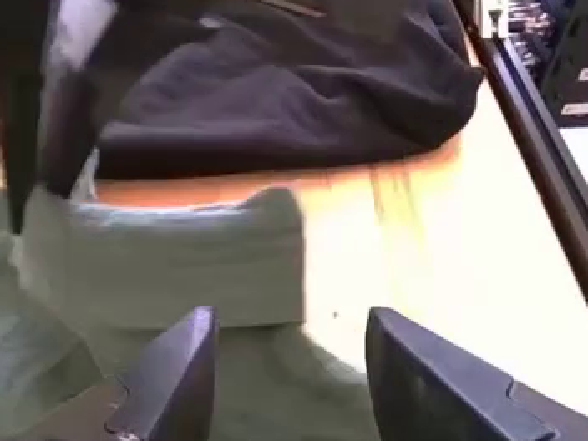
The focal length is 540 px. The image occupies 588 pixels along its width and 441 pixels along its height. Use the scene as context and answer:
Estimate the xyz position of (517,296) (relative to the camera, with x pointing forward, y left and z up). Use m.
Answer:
(0.289, -0.112, -0.039)

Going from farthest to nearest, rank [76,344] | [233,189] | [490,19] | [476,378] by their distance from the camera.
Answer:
[490,19] → [233,189] → [76,344] → [476,378]

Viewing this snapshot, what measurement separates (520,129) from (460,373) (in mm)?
331

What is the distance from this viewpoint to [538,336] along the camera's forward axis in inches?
10.78

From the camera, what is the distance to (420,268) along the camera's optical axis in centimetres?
30.1

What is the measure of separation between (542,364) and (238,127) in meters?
0.213

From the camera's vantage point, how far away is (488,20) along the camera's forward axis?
1.438ft

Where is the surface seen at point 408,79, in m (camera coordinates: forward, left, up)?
(0.354, -0.070, 0.088)

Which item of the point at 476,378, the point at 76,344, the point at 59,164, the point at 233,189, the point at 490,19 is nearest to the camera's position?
the point at 476,378

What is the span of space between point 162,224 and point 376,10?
0.084 m

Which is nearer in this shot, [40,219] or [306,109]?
[40,219]

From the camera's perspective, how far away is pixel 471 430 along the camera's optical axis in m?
0.066

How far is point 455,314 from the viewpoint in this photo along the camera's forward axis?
281mm

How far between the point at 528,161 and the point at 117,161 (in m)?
0.260

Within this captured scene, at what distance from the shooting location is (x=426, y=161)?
355mm

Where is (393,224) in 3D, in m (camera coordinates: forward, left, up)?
(0.320, -0.056, -0.003)

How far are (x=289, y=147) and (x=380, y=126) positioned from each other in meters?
0.058

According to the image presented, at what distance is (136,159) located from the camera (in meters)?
0.335

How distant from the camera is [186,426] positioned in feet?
0.245

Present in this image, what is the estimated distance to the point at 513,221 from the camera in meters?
0.323

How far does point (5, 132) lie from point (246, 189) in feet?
0.669

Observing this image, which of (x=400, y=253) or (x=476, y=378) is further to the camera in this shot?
(x=400, y=253)

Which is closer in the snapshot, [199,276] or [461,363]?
[461,363]
